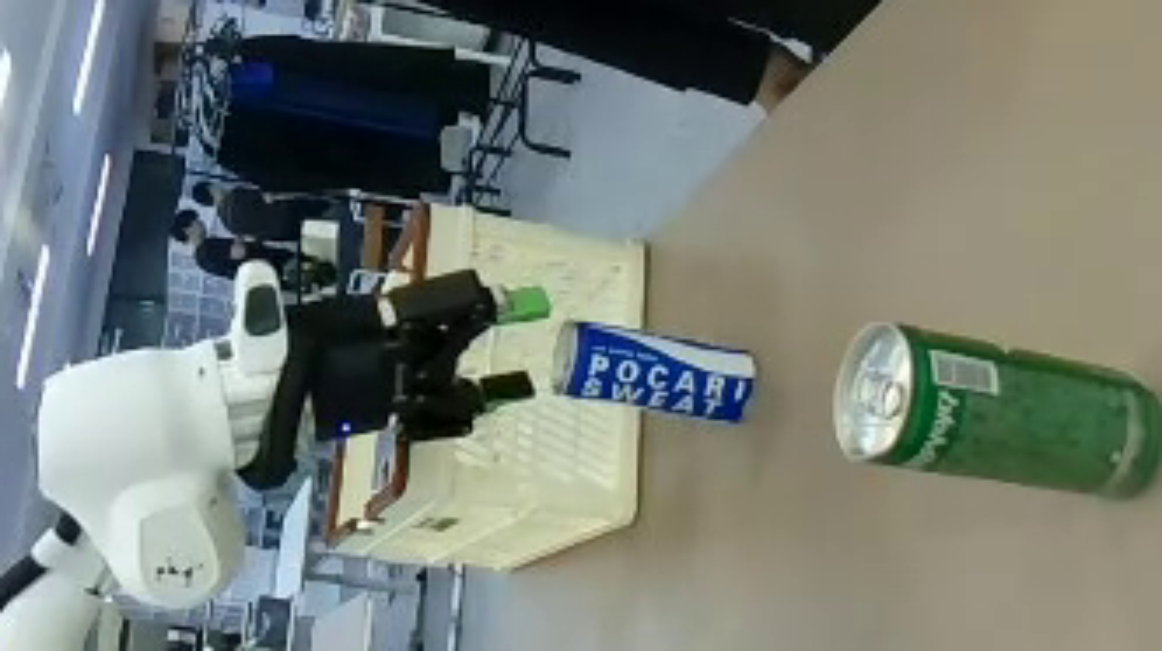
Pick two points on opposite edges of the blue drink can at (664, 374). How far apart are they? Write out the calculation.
True size ≈ 13.7 cm
Endpoints: (559, 355), (752, 391)
Size in the image = √((752 − 559)² + (391 − 355)²) = 196 px
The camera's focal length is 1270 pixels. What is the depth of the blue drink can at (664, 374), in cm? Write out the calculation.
Depth = focal length × true size ÷ size in the image = 1270 × 13.7 ÷ 196 = 88.8 cm
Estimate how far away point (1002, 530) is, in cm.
55.0
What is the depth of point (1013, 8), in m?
0.58
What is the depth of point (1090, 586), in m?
0.48
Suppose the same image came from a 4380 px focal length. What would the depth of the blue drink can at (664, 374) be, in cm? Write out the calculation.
Depth = focal length × true size ÷ size in the image = 4380 × 13.7 ÷ 196 = 306.2 cm
